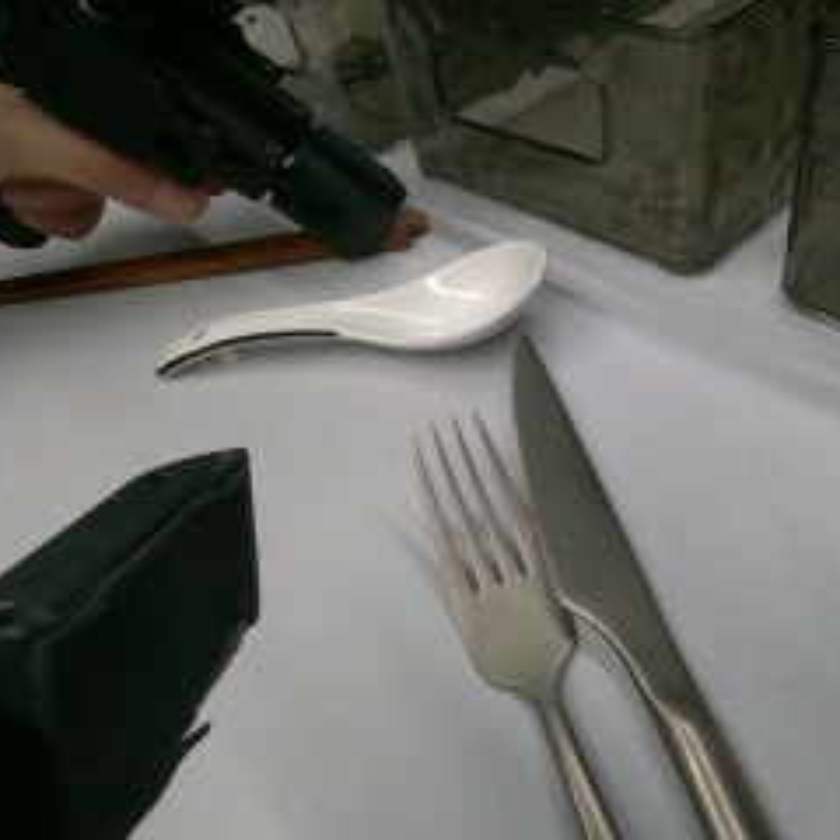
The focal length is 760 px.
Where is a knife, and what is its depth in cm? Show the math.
Pixel: (607, 593)
Opposite edges: (582, 616), (649, 584)
Size in pixels = sqrt((649 - 582)^2 + (616 - 584)^2) = 74 px
Actual size: about 1.6 cm
Distance from the camera = focal length * actual size / size in pixels = 760 * 1.6 / 74 = 16.4 cm
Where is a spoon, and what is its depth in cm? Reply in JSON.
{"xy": [435, 313], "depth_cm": 23.4}
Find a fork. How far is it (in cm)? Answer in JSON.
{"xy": [512, 621], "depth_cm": 16.5}
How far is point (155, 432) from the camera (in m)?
0.232
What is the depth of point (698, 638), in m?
0.158
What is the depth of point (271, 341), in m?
0.256
